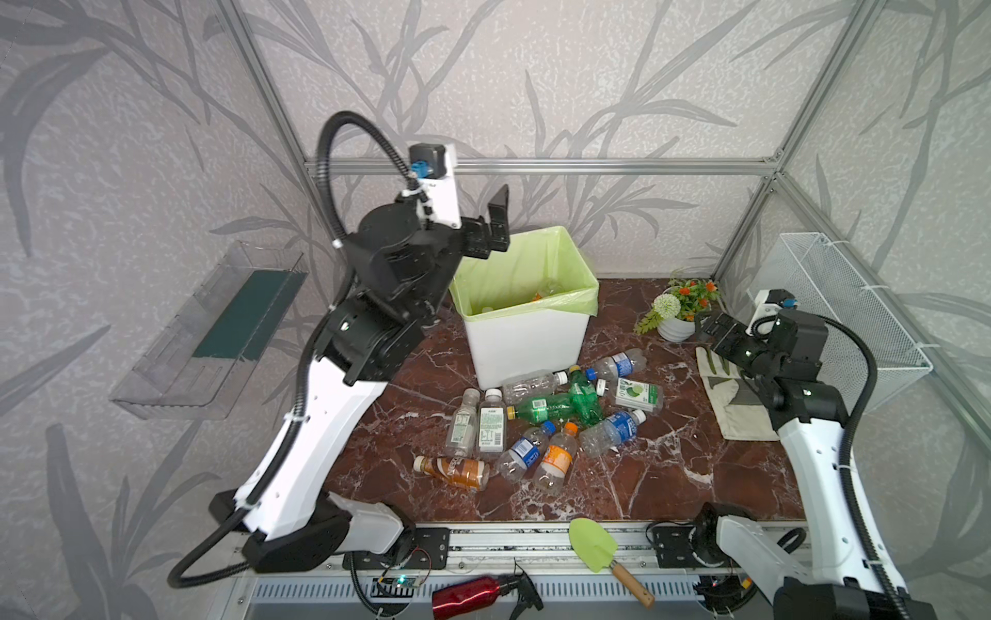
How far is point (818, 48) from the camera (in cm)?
79.6
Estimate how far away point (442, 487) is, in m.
0.83
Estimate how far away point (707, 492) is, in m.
0.82
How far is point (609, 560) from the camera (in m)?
0.73
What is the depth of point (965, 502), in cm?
58.3
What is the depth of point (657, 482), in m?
0.84
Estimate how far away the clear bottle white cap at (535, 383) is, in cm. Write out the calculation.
Edge pixels: (502, 393), (568, 373)
Real span ≈ 17.5 cm
Span in pixels = √((568 - 502)² + (393 - 373)²) = 69 px
Focal length ≈ 380 px
Distance from the camera = focal length · real span / span in pixels = 380 · 17.5 / 69 = 96.4 cm
